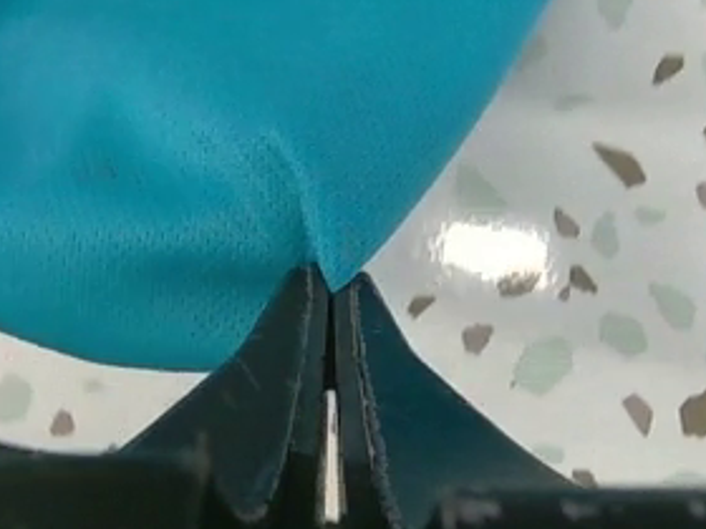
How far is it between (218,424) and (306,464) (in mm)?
12

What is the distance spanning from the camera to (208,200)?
0.153m

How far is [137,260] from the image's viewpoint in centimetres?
15.8

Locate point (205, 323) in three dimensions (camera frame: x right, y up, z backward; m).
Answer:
(-0.024, -0.009, -0.164)

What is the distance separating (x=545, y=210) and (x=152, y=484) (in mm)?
278

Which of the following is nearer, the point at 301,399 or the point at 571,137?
the point at 301,399

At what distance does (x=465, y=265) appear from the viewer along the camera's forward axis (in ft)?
1.029

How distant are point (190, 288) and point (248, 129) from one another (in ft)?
0.093

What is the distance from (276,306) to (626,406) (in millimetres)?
211

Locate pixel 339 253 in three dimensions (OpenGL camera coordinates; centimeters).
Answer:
(-0.2, 0.2, -14.4)

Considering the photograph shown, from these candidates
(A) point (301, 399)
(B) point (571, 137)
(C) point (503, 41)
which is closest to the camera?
(A) point (301, 399)

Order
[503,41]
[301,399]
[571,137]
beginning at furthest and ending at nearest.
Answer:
[571,137]
[503,41]
[301,399]

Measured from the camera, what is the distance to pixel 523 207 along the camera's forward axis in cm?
30.5

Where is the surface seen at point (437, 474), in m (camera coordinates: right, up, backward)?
(0.006, -0.016, -0.078)

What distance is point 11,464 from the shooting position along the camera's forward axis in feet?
0.115

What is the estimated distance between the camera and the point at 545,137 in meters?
0.299

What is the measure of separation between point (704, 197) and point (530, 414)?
86 mm

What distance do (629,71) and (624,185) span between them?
0.111 ft

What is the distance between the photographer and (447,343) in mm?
321

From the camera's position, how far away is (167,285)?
0.161 metres

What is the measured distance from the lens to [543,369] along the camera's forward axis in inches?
12.42
